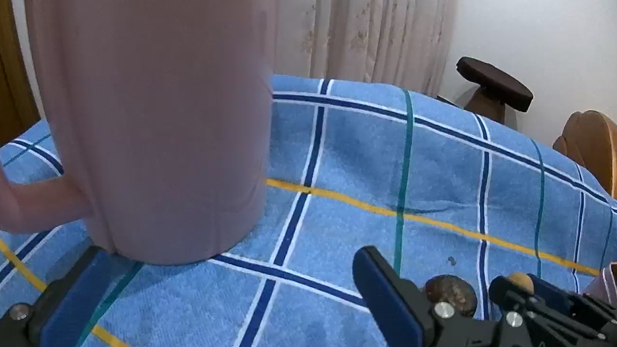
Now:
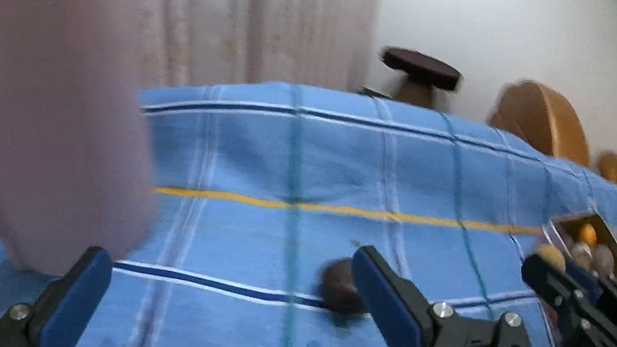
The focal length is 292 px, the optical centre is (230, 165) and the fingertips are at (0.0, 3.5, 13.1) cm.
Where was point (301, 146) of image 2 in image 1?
[408, 154]
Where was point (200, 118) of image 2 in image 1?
[314, 111]
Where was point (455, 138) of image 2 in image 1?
[541, 166]
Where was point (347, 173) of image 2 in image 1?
[448, 188]
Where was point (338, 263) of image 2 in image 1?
[438, 279]
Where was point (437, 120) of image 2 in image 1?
[527, 145]
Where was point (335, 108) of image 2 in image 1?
[441, 119]
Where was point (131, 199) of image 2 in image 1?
[247, 187]
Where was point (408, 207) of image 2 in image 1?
[496, 230]
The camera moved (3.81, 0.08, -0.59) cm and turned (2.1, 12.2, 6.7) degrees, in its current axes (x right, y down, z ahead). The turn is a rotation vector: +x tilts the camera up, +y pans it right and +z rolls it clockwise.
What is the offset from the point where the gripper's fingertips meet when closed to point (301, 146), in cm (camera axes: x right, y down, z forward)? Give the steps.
Same point in image 1: (408, 154)
Lens distortion: too large to triangulate
Depth by eye ~ 23.1 cm
Right of the camera = (x - centre x) * depth / focal length = (301 - 230) * 23.1 / 292 = 5.6 cm
Down from the camera = (y - centre y) * depth / focal length = (146 - 165) * 23.1 / 292 = -1.5 cm
From the fingertips = (right, down, depth) - fingertips = (5.6, -1.5, 23.1) - (0.0, 3.5, 13.1) = (5.6, -5.0, 10.0) cm
Would the fingertips close on that exact spot? no
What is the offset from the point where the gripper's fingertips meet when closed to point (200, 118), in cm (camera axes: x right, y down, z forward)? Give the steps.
Same point in image 1: (314, 111)
Lens distortion: too large to triangulate
Depth by eye ~ 25.6 cm
Right of the camera = (x - centre x) * depth / focal length = (200 - 230) * 25.6 / 292 = -2.6 cm
Down from the camera = (y - centre y) * depth / focal length = (118 - 165) * 25.6 / 292 = -4.1 cm
From the fingertips = (right, down, depth) - fingertips = (-2.6, -4.1, 25.6) - (0.0, 3.5, 13.1) = (-2.6, -7.6, 12.5) cm
Would the fingertips close on that exact spot? no
